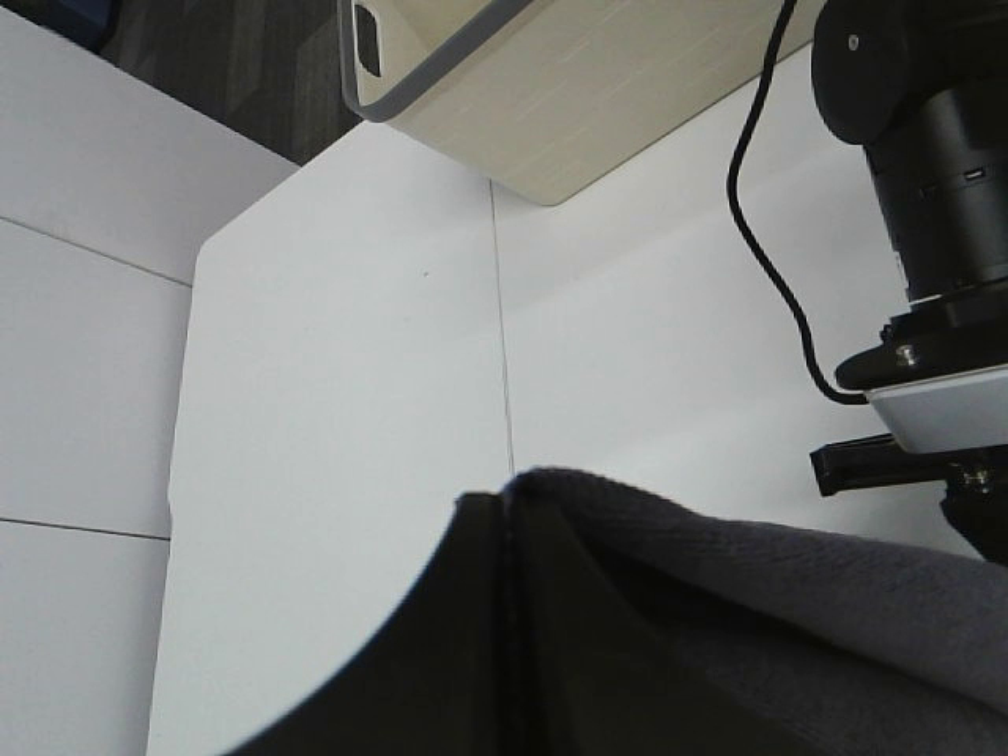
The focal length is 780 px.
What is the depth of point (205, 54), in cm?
372.7
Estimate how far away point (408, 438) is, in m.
0.757
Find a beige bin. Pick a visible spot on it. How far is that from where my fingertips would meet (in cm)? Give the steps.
Where the fingertips would meet: pixel (500, 548), depth ~ 12.1 cm
Beige bin: pixel (600, 95), depth ~ 59.0 cm
Ahead = object depth - fingertip depth = 59.0 - 12.1 = 46.9 cm
Right of the fingertips ~ 7.6 cm
Down from the fingertips ~ -22.0 cm
Total distance = sqrt(ahead**2 + right**2 + down**2) = sqrt(46.9**2 + 7.6**2 + (-22.0)**2) = 52.4 cm
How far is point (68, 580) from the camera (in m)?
0.948
